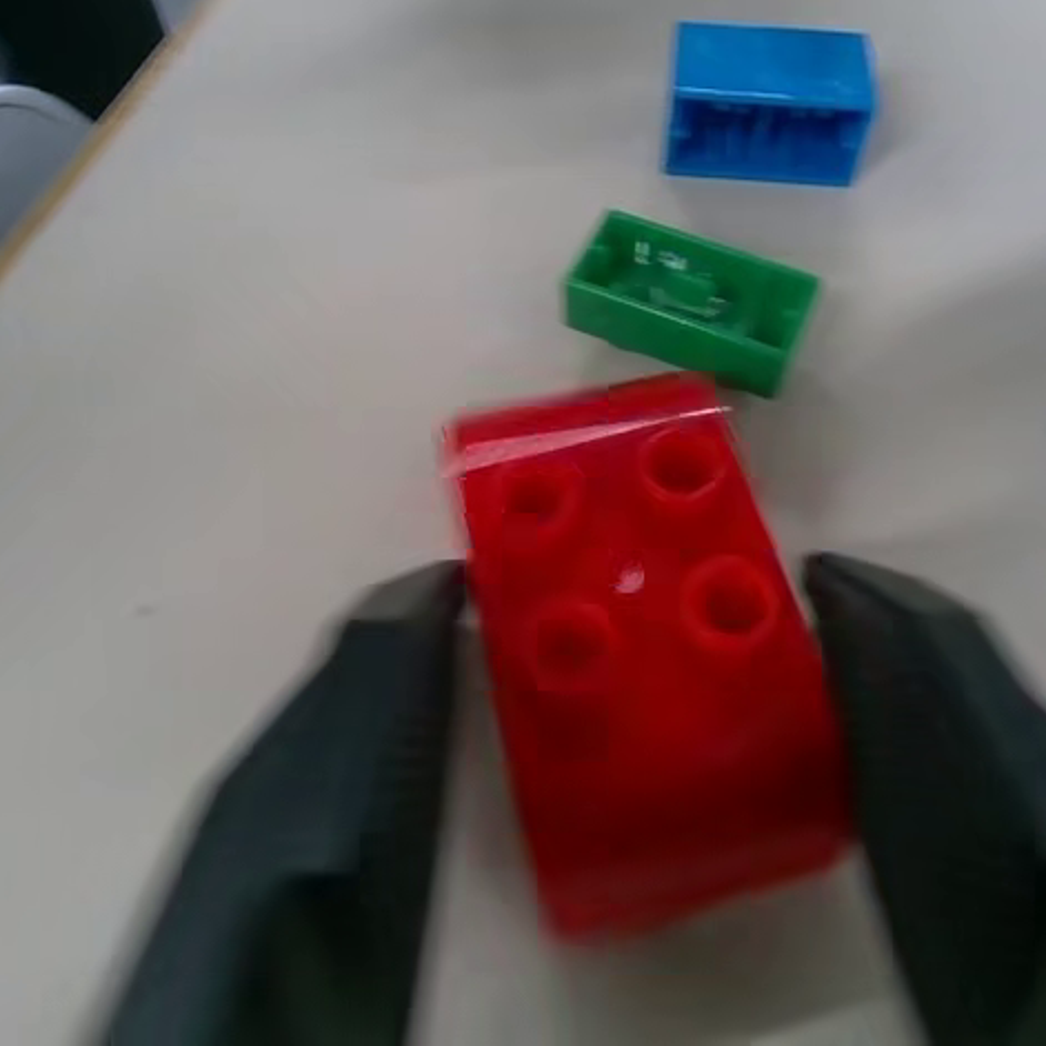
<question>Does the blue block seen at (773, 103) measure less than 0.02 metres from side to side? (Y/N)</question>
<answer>N.</answer>
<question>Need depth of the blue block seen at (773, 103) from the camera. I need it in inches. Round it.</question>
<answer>About 5 inches.</answer>
